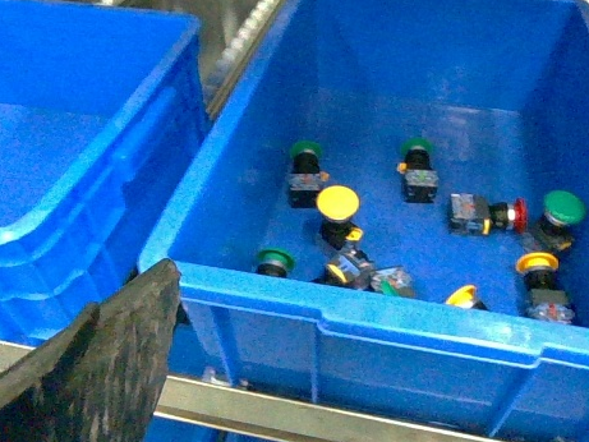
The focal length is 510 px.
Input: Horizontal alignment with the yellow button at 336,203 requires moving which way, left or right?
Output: Left.
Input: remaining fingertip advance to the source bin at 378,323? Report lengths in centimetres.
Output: 12 centimetres.
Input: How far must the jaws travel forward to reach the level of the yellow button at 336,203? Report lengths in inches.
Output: 14 inches.
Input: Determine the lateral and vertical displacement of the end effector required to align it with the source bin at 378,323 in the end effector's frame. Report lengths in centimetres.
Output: Right by 1 centimetre / down by 14 centimetres.
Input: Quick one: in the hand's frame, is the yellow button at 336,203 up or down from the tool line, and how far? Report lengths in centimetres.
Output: Down by 22 centimetres.
